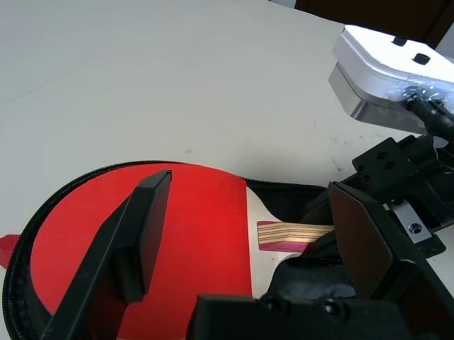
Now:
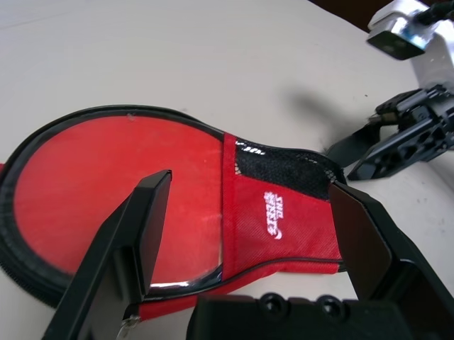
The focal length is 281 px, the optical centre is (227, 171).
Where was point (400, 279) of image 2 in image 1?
on the gripper
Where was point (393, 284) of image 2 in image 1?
on the gripper
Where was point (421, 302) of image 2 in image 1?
on the gripper
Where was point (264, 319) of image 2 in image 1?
on the gripper
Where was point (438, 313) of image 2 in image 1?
on the gripper
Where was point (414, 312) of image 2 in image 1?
on the gripper
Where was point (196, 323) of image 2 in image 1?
on the gripper
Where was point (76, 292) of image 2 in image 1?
on the gripper
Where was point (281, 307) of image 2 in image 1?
on the gripper
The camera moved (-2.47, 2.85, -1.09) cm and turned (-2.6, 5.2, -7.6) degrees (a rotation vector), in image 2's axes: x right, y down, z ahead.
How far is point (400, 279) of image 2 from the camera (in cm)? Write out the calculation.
Same point in image 1: it moves with the camera, so can't triangulate
Estimated depth ~ 8.0 cm
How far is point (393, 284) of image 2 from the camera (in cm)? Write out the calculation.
Same point in image 1: it moves with the camera, so can't triangulate
Estimated depth ~ 8.1 cm
